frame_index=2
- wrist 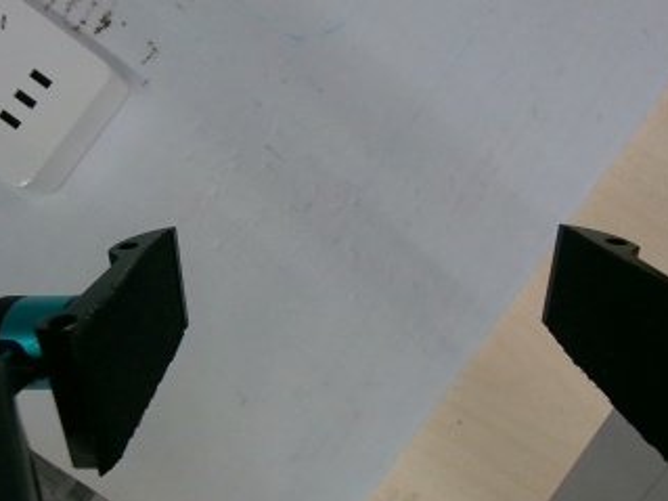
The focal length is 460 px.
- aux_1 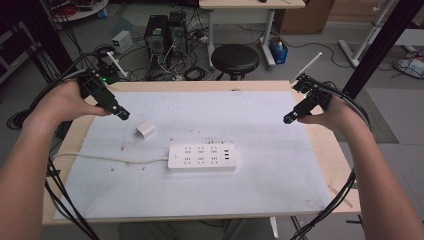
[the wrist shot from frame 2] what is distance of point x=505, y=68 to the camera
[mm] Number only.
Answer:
299
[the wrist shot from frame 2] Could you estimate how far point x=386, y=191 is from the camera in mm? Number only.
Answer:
292
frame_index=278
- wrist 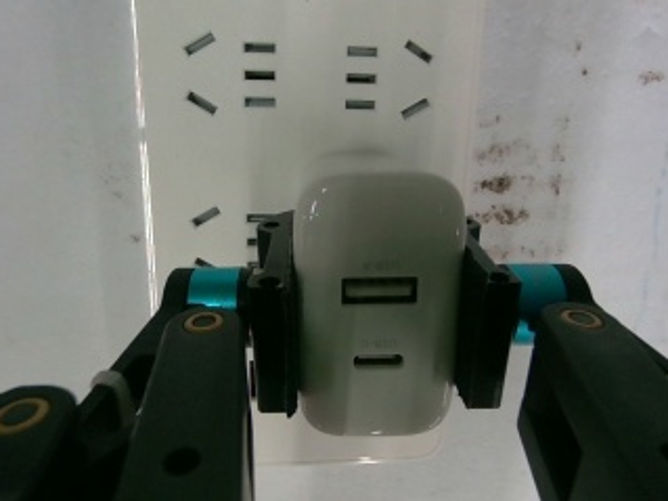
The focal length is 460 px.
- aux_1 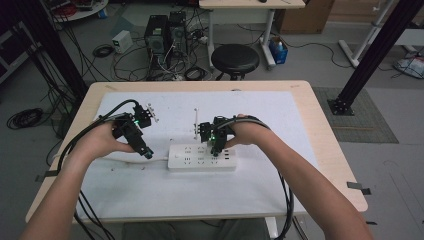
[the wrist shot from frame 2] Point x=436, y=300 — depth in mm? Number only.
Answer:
295
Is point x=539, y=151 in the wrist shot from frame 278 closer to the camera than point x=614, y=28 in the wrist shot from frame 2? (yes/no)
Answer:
yes
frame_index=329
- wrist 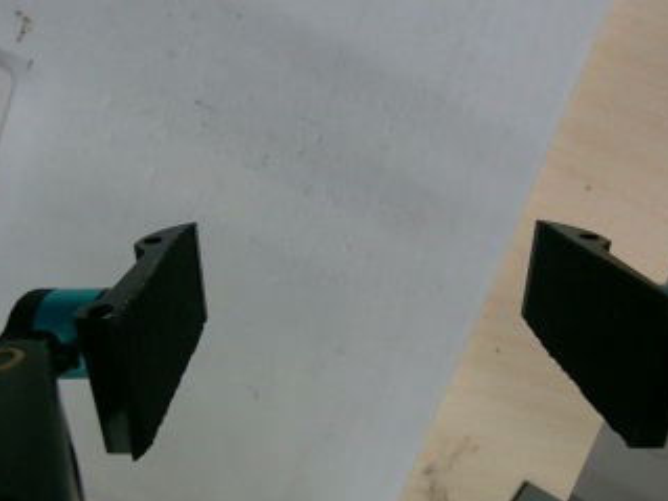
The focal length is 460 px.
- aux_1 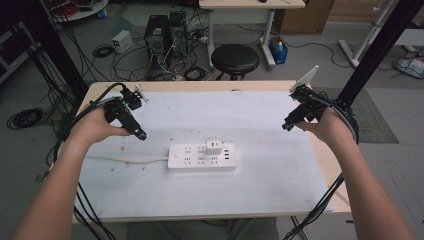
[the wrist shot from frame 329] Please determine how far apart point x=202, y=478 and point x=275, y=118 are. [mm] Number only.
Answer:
204
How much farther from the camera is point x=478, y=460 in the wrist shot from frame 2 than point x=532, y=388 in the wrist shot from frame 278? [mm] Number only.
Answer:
238
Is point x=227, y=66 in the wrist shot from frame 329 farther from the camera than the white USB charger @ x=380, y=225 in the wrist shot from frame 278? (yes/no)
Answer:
yes
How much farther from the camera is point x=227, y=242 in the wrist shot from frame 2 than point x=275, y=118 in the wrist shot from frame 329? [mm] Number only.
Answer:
45
